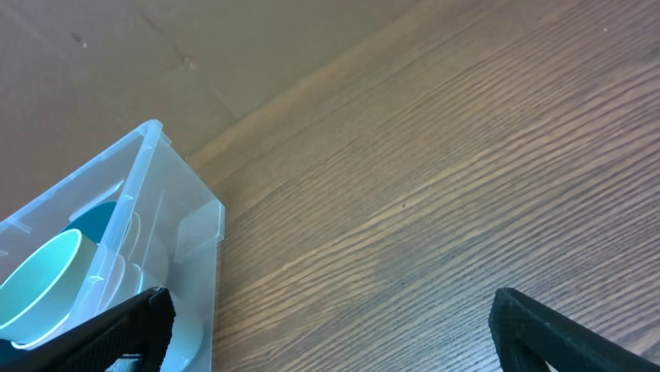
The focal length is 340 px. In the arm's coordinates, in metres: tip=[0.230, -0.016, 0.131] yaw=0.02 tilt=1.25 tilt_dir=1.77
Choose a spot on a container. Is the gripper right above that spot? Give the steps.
Container: at (138, 175)
Spot straight below the gripper: below the image
Gap right in the image: about -0.191 m
Gap up in the image: about 0.161 m
Image right, in the arm's axes = (cos(yaw), sin(yaw)) = (cos(0.02), sin(0.02)) = (1.000, 0.020)
Image up, in the arm's axes = (-sin(yaw), cos(yaw)) = (-0.020, 1.000)
Move = gap right * image right + gap up * image up = -0.191 * (1.000, 0.020) + 0.161 * (-0.020, 1.000) = (-0.194, 0.157) m
Target = tip + move = (0.230, -0.016) + (-0.194, 0.157) = (0.036, 0.141) m
Length of the move = sqrt((-0.194)^2 + 0.157^2) = 0.250 m
Lined up (within 0.02 m)? 0.250 >= 0.02, so no
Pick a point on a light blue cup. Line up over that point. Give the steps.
Light blue cup: at (52, 295)
Spot straight below the gripper: below the image
Gap right in the image: about -0.199 m
Gap up in the image: about 0.053 m
Image right, in the arm's axes = (cos(yaw), sin(yaw)) = (cos(0.02), sin(0.02)) = (1.000, 0.020)
Image up, in the arm's axes = (-sin(yaw), cos(yaw)) = (-0.020, 1.000)
Move = gap right * image right + gap up * image up = -0.199 * (1.000, 0.020) + 0.053 * (-0.020, 1.000) = (-0.200, 0.049) m
Target = tip + move = (0.230, -0.016) + (-0.200, 0.049) = (0.030, 0.033) m
Length of the move = sqrt((-0.200)^2 + 0.049^2) = 0.206 m
Lined up before moving (within 0.02 m)? 0.206 >= 0.02, so no
